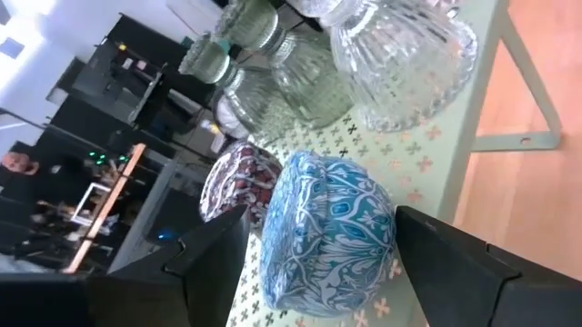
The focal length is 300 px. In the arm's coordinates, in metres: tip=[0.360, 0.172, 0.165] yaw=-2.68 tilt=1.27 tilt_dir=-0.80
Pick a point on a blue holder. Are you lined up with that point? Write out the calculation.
Blue holder: at (327, 234)
Going straight down, the gripper lands at: (320, 218)
Error right in the picture ≈ 0.010 m
Error up in the picture ≈ -0.016 m
Picture right, in the arm's axes = (cos(yaw), sin(yaw)) = (cos(-2.68), sin(-2.68)) = (-0.895, -0.445)
Picture up, in the arm's axes = (-sin(yaw), cos(yaw)) = (0.445, -0.895)
Move = error right * picture right + error up * picture up = 0.010 * (-0.895, -0.445) + (-0.016) * (0.445, -0.895) = (-0.016, 0.010) m
New position = tip + move = (0.360, 0.172) + (-0.016, 0.010) = (0.344, 0.182) m
Length of the move = sqrt((-0.016)^2 + 0.010^2) = 0.019 m
Lined up (within 0.02 m)? 0.019 < 0.02, so yes
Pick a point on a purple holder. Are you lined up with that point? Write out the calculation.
Purple holder: at (235, 179)
Going straight down, the gripper lands at: (320, 218)
Error right in the picture ≈ -0.067 m
Error up in the picture ≈ 0.065 m
Picture right, in the arm's axes = (cos(yaw), sin(yaw)) = (cos(-2.68), sin(-2.68)) = (-0.895, -0.445)
Picture up, in the arm's axes = (-sin(yaw), cos(yaw)) = (0.445, -0.895)
Move = error right * picture right + error up * picture up = -0.067 * (-0.895, -0.445) + 0.065 * (0.445, -0.895) = (0.089, -0.028) m
New position = tip + move = (0.360, 0.172) + (0.089, -0.028) = (0.449, 0.144) m
Length of the move = sqrt(0.089^2 + (-0.028)^2) = 0.093 m
Lined up (within 0.02 m)? 0.093 >= 0.02, so no
